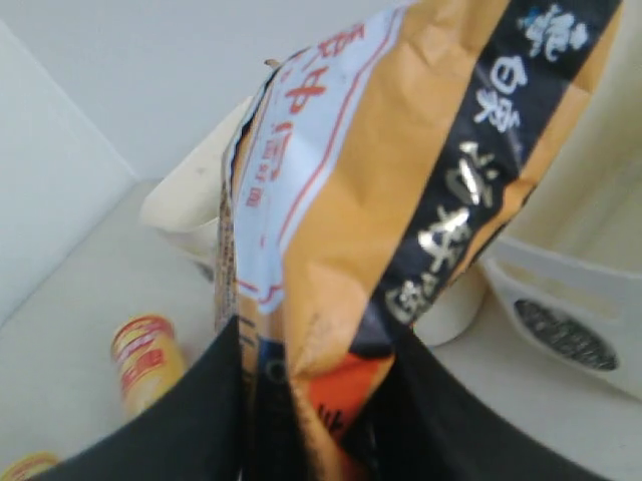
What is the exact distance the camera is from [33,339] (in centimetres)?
81.6

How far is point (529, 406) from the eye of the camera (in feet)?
1.164

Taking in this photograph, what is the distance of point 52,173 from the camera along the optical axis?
96.1 cm

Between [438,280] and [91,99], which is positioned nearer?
[438,280]

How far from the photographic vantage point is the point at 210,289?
66.7 cm

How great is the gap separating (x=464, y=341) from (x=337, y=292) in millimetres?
371

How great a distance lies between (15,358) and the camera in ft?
2.620

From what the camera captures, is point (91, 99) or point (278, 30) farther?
point (91, 99)

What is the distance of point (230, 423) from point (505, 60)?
3.03 inches

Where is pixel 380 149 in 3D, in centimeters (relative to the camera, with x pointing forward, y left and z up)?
(8.0, -1.0, 1.1)

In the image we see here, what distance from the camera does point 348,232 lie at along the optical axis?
0.258ft

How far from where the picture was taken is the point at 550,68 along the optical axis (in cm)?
8.1

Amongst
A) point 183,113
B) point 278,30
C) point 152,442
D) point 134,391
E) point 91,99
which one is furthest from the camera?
point 91,99

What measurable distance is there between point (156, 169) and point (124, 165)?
9.6 cm

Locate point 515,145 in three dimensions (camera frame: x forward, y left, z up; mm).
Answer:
(83, -32, 12)

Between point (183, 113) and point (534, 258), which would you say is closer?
point (534, 258)

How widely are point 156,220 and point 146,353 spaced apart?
0.149 meters

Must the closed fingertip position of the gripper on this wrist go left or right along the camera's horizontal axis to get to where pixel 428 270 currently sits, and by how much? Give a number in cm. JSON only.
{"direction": "right", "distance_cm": 1.9}

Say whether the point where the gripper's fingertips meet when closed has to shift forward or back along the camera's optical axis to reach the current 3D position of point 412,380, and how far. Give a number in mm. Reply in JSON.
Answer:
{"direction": "back", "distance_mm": 31}

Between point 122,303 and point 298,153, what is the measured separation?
2.458 ft

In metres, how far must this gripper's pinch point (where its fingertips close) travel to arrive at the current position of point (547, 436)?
0.288

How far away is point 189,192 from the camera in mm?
606

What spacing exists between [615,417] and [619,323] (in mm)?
101

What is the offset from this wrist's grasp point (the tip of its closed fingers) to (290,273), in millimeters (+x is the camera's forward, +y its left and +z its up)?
(-42, 4, 23)

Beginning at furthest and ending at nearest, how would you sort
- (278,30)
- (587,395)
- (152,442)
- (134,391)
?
(278,30) → (134,391) → (587,395) → (152,442)

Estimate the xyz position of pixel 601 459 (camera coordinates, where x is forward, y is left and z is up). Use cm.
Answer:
(31.1, -17.6, -15.0)

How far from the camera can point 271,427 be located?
8.5 centimetres
